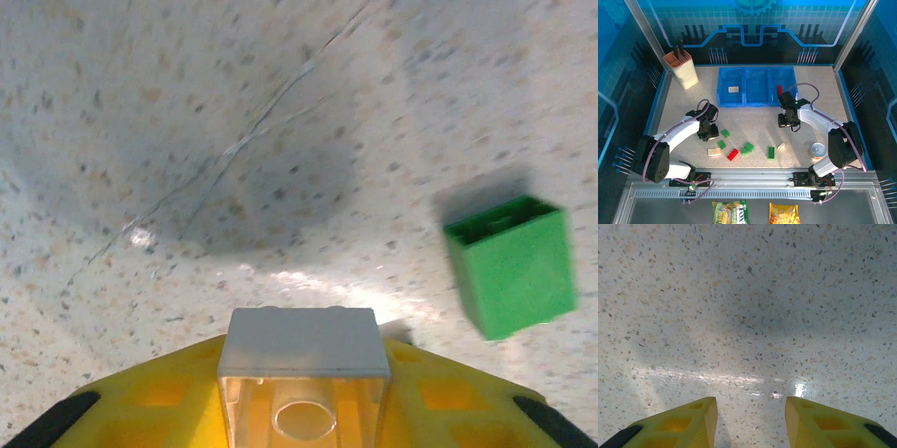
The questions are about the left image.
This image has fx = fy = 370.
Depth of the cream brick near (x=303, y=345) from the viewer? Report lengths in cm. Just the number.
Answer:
7.5
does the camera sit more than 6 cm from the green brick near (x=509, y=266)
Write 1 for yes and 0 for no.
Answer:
1
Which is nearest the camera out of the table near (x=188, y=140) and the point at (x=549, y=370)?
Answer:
table near (x=188, y=140)
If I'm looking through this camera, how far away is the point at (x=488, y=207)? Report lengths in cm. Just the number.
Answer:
11.9
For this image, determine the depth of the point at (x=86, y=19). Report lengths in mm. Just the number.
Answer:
92
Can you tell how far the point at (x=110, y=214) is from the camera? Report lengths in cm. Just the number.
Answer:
11.0
